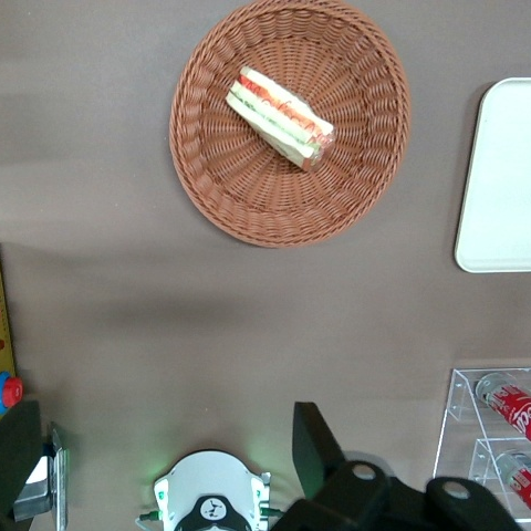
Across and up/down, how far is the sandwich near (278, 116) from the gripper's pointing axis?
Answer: 0.100 m to the right, then 0.170 m up
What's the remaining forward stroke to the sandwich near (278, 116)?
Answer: ~0.350 m
